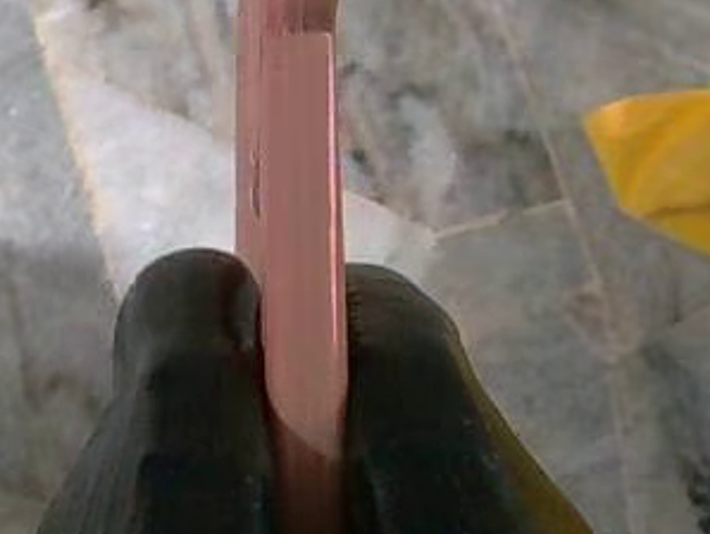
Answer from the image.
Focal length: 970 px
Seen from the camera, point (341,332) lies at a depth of 0.07 m.
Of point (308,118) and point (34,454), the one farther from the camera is point (34,454).
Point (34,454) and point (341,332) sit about 0.69 m from each other.
